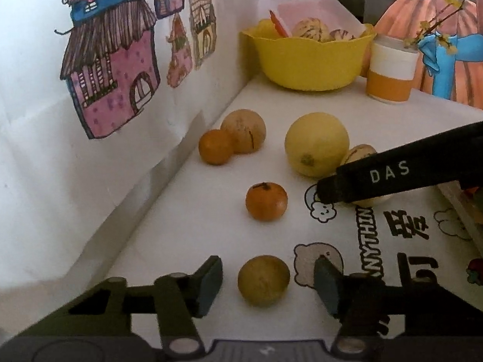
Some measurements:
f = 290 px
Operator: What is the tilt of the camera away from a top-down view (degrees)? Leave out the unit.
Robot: 54
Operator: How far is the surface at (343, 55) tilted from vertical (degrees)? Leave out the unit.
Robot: 22
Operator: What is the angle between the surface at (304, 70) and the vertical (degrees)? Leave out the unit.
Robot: 25
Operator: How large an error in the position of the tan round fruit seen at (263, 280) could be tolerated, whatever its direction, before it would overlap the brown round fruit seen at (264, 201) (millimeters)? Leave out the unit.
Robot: 51
